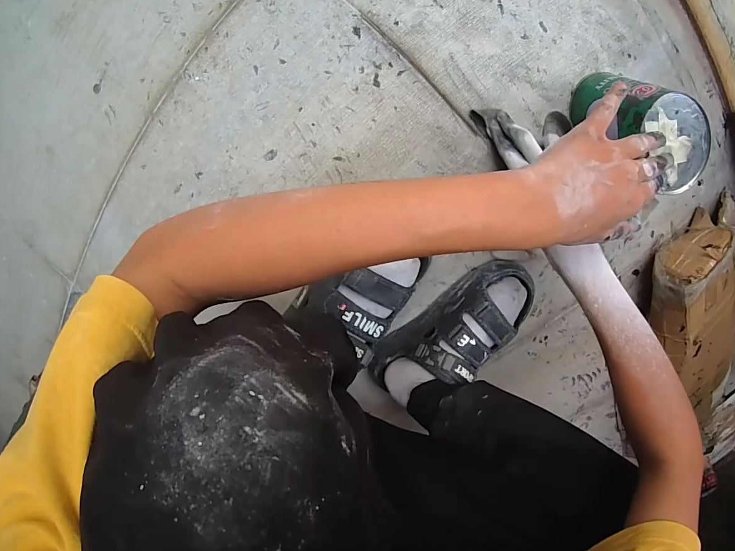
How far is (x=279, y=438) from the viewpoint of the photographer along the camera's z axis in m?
0.097

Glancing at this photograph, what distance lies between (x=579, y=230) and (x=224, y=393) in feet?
0.761

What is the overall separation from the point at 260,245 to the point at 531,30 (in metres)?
0.359

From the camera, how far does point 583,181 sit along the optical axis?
21.9 cm

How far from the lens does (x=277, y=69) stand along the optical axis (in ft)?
1.166

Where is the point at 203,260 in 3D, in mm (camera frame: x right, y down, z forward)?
(-90, -9, 197)

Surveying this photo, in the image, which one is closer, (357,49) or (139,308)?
(139,308)

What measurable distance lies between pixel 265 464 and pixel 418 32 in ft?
1.296

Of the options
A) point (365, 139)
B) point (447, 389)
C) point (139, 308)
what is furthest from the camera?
point (447, 389)

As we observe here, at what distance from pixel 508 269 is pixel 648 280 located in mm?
262

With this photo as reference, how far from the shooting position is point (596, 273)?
0.323 meters

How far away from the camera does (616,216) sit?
0.747 ft

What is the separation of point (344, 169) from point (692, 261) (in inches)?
18.69

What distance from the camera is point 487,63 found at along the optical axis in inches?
13.68

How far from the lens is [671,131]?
9.58 inches

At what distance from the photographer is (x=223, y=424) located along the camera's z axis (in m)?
0.092

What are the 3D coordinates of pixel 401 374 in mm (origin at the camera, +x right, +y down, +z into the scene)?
(46, 132, 501)

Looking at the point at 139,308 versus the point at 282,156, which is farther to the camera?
the point at 282,156

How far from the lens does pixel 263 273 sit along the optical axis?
0.208m

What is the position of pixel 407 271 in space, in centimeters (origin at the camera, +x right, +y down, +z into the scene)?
(4.8, -0.5, 45.7)

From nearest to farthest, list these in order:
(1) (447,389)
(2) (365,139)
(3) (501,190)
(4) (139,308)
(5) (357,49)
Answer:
(4) (139,308) → (3) (501,190) → (5) (357,49) → (2) (365,139) → (1) (447,389)

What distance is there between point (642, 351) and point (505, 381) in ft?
1.169

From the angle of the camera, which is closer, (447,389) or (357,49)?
(357,49)
